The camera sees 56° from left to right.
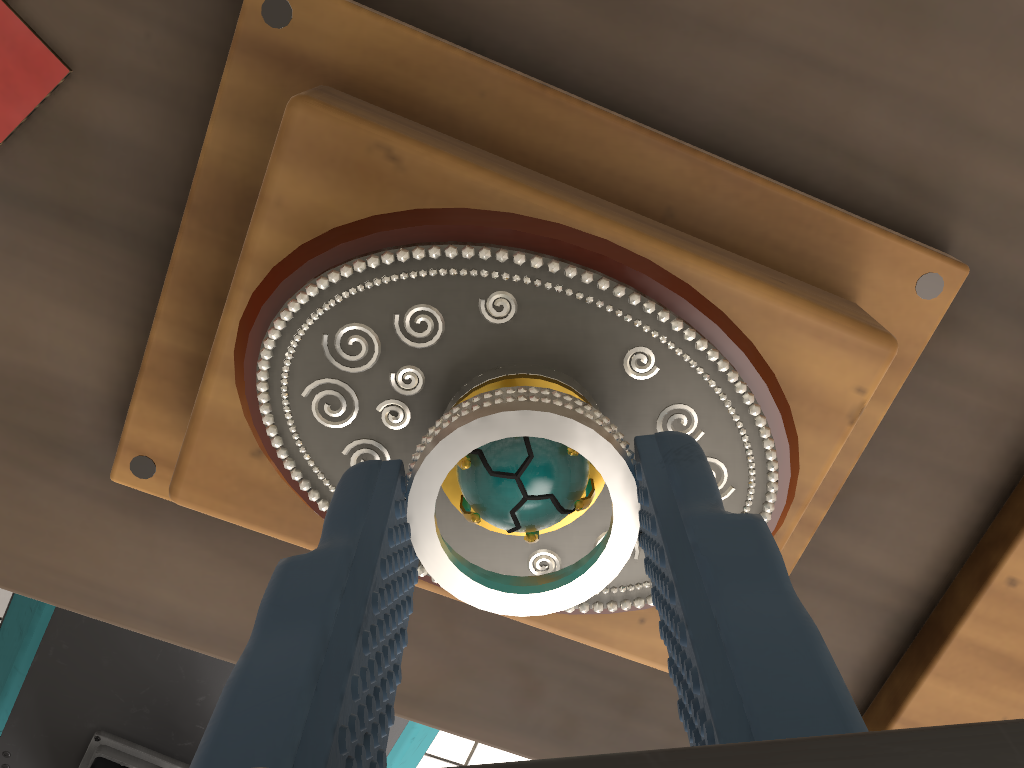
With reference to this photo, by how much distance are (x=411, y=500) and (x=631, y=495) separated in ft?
0.116

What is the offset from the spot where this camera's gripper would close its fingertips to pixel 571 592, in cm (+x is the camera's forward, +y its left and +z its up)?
(-0.2, -0.8, -1.6)

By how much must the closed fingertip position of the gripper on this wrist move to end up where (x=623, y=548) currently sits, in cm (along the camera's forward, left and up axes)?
(-0.5, -1.6, -0.8)

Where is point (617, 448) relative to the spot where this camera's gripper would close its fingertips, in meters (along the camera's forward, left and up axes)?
(-0.011, -0.015, 0.009)

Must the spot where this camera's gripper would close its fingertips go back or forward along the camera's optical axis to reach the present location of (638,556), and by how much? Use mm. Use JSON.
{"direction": "forward", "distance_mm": 29}

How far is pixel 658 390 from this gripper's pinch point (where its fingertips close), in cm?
3.5

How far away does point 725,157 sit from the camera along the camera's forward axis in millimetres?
208

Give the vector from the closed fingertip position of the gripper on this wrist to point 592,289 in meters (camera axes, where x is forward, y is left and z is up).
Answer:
(0.009, -0.012, 0.036)

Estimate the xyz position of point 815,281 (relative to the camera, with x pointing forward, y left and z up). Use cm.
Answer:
(20.5, -6.5, 2.2)

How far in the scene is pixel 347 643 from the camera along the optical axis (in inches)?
4.44

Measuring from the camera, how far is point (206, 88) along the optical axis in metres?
0.203

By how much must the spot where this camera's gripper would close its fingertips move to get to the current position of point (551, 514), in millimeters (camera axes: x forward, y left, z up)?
(5, -5, -3)

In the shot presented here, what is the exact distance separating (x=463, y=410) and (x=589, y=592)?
0.125 feet

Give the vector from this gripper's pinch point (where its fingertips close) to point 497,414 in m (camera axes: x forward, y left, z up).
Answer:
(-0.014, 0.004, 0.015)

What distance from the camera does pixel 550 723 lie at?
26.3cm

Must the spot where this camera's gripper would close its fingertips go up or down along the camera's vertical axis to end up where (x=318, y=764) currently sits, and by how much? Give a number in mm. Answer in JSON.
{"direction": "down", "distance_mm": 18}

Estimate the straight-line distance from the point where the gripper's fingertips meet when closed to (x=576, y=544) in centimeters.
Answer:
3.3

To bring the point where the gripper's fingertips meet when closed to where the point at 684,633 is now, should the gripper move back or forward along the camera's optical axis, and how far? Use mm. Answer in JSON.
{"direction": "back", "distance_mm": 52}

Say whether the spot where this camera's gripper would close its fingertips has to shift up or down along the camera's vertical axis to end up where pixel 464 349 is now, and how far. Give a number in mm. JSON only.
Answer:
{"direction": "up", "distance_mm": 26}

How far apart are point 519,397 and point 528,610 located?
38 mm
